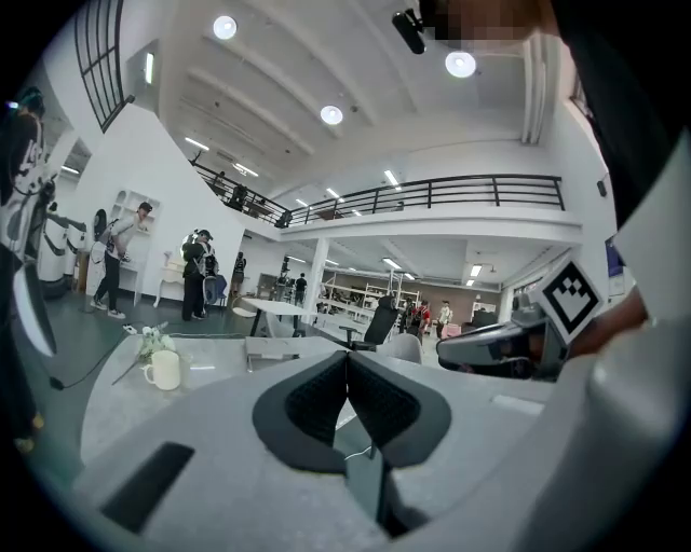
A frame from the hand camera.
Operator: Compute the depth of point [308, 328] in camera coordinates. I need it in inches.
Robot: Around 151.8 in
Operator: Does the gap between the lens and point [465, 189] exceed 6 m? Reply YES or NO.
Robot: NO
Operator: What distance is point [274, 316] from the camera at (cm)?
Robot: Around 140.6 cm
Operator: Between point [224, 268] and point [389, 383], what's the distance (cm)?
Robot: Around 423.8 cm
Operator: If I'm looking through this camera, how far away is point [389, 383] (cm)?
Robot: Around 6.7 cm
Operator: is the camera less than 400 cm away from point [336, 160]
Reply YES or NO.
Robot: NO
